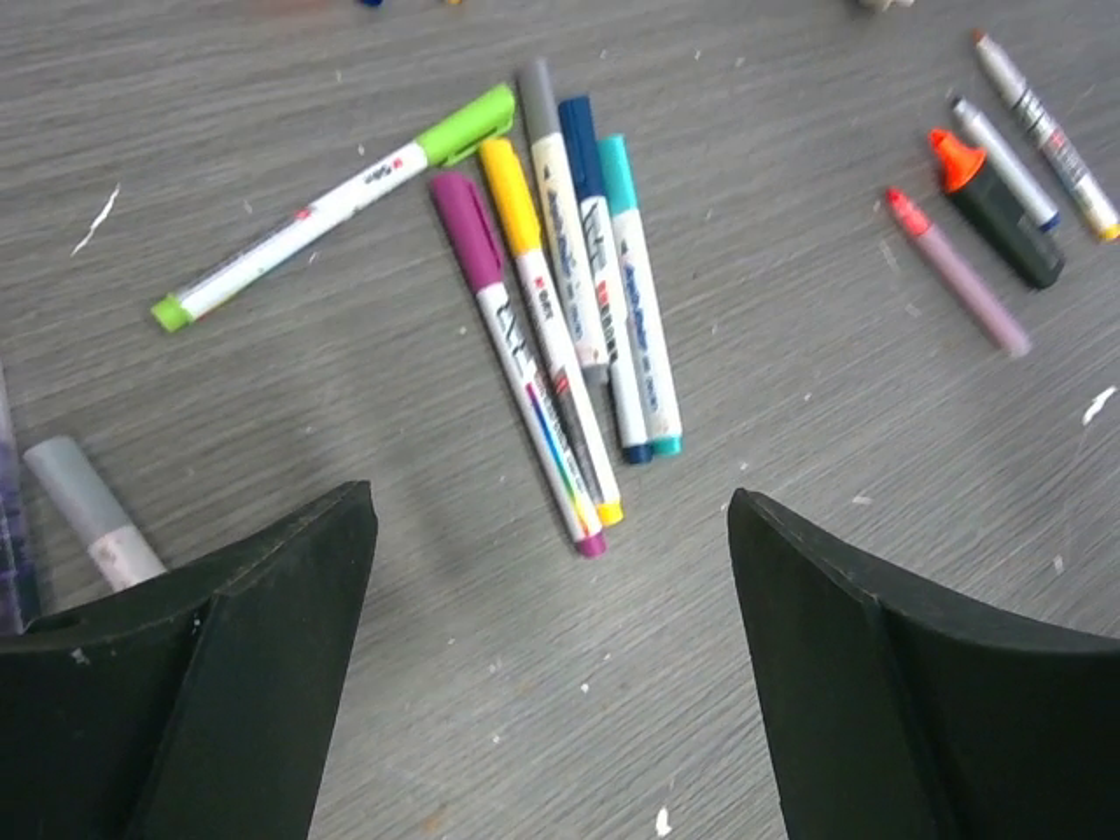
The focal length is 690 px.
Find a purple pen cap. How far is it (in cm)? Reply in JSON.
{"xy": [468, 223], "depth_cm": 23.5}
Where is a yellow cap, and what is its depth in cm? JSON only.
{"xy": [499, 158], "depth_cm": 24.1}
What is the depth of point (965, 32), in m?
0.355
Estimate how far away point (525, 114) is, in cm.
25.5
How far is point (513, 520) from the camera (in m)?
0.236
